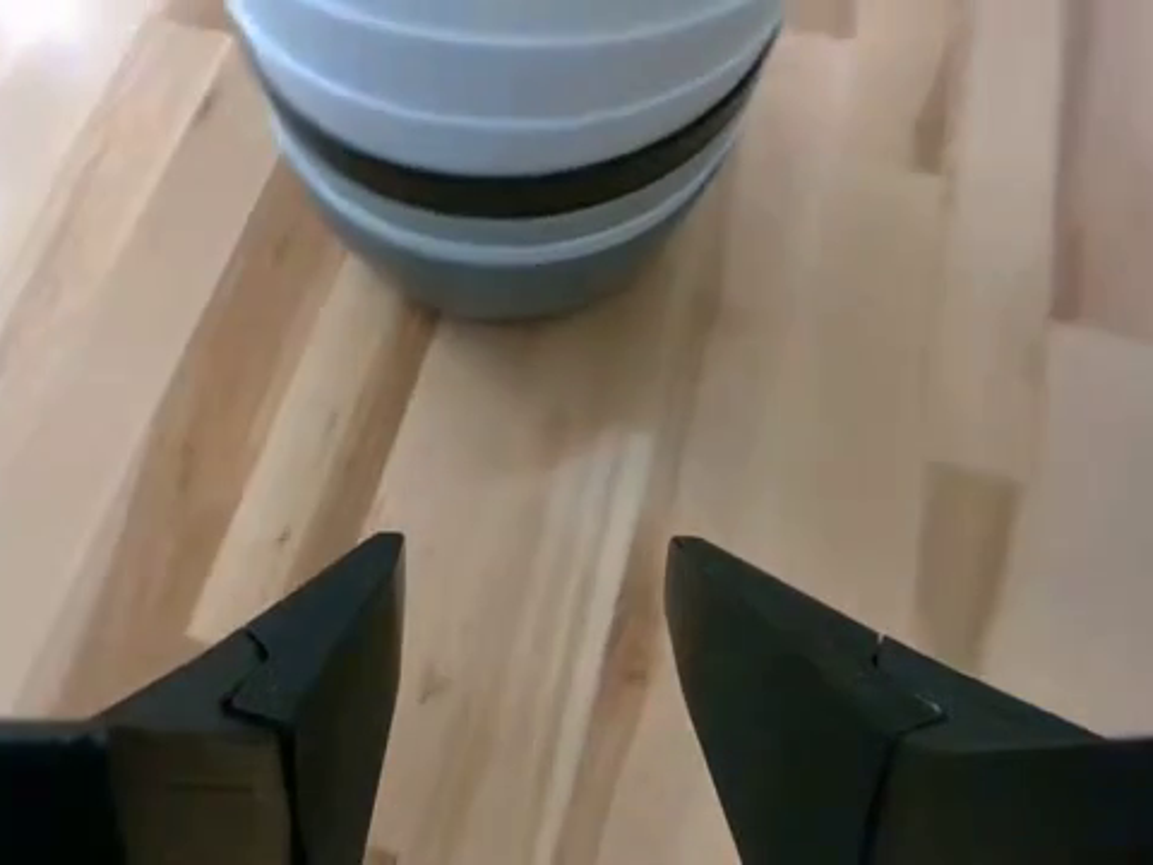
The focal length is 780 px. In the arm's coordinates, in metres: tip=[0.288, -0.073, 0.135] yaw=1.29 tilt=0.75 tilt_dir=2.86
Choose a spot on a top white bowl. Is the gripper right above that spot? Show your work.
Top white bowl: pixel (464, 85)
Spot straight below the gripper: (513, 680)
Error right in the picture ≈ -0.013 m
Error up in the picture ≈ 0.112 m
Picture right, in the arm's axes = (cos(yaw), sin(yaw)) = (cos(1.29), sin(1.29)) = (0.277, 0.961)
Picture up, in the arm's axes = (-sin(yaw), cos(yaw)) = (-0.961, 0.277)
Move = error right × picture right + error up × picture up = -0.013 × (0.277, 0.961) + 0.112 × (-0.961, 0.277) = (-0.111, 0.019) m
Target = tip + move = (0.288, -0.073) + (-0.111, 0.019) = (0.177, -0.054) m
Distance to move = √((-0.111)² + 0.019²) = 0.113 m
Lined up (within 0.02 m)? 0.113 ≥ 0.02, so no
